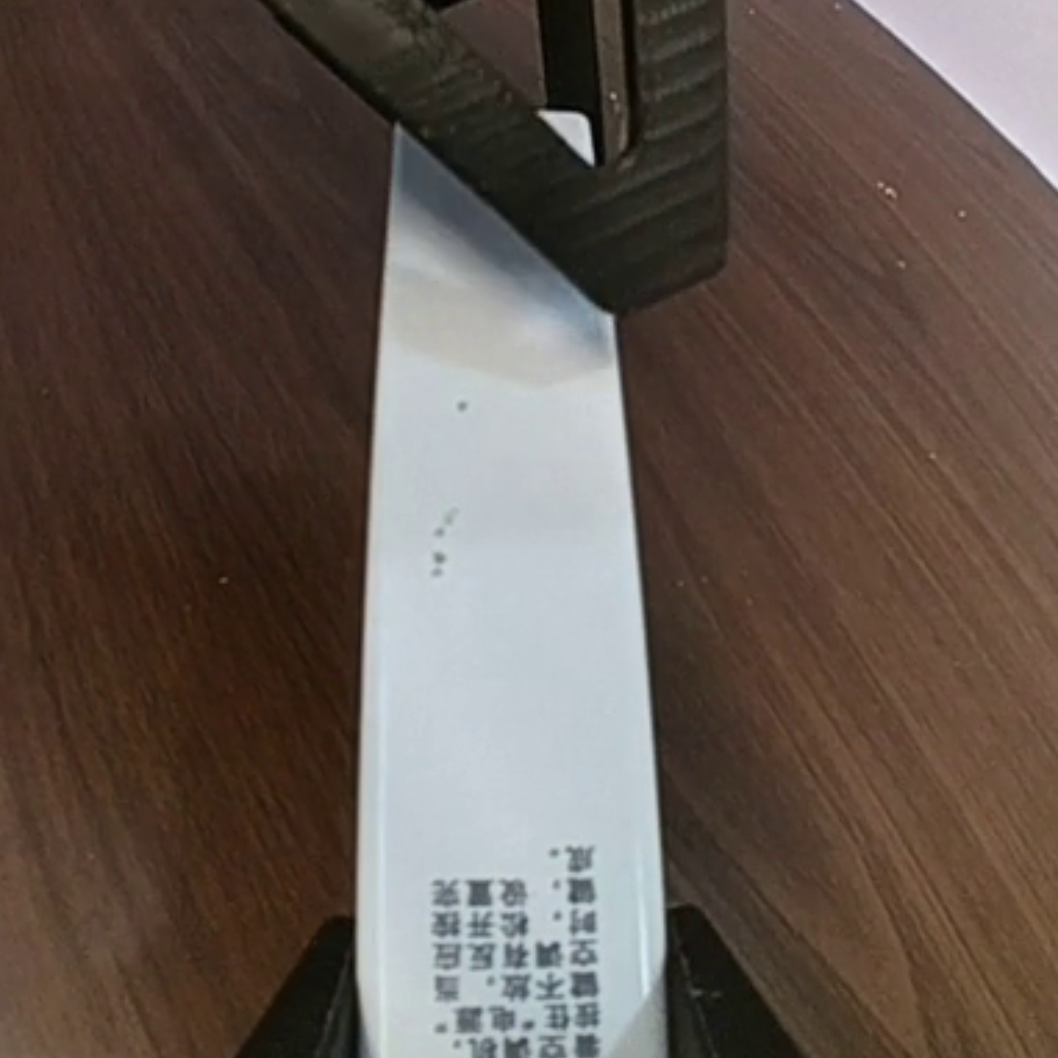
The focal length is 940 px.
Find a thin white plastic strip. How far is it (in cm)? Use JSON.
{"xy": [512, 840], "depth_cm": 8.0}
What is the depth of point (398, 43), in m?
0.080
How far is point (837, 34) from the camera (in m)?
0.509
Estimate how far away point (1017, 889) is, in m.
0.221
